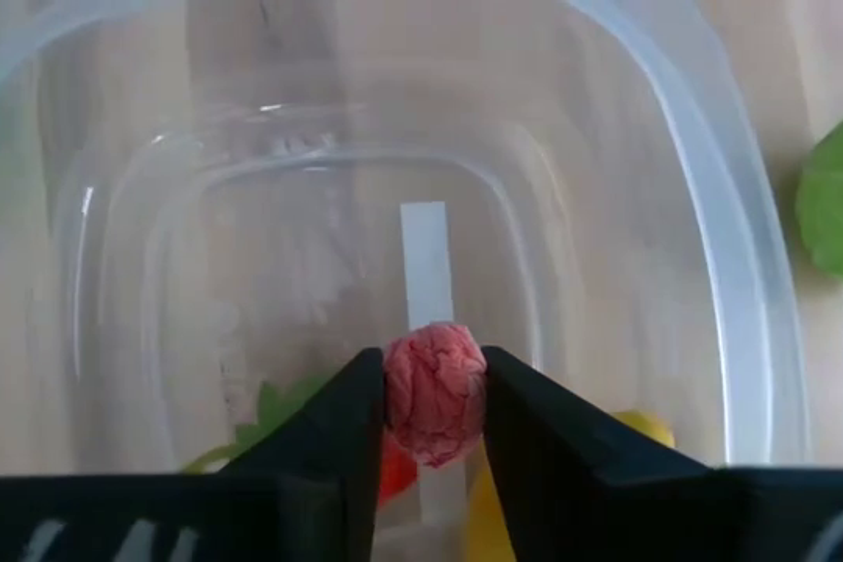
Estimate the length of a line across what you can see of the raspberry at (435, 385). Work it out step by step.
True span ≈ 2.8 cm
Endpoints: (431, 326), (442, 466)
Apparent span = √((442 - 431)² + (466 - 326)²) = 140 px
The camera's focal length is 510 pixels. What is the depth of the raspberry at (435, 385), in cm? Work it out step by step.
Depth = focal length × true span / apparent span = 510 × 2.8 / 140 = 10.2 cm
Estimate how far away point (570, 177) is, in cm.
14.7
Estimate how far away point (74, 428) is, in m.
0.14
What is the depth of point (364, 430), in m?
0.07
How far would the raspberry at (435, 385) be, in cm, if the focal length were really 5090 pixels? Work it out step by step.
Depth = focal length × true span / apparent span = 5090 × 2.8 / 140 = 101.8 cm
